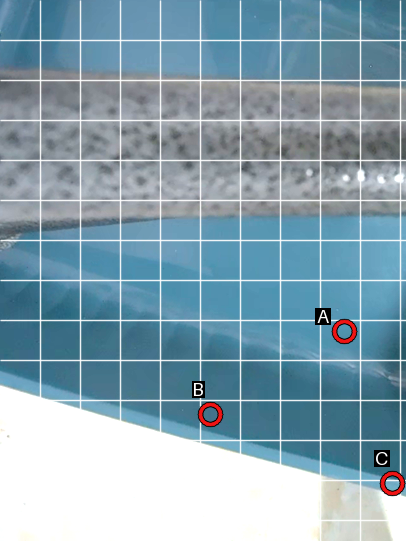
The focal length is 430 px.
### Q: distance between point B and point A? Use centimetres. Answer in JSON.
{"result_cm": 9.5}

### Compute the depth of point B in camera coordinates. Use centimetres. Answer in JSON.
{"result_cm": 24.2}

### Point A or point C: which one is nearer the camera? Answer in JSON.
{"result": "point C"}

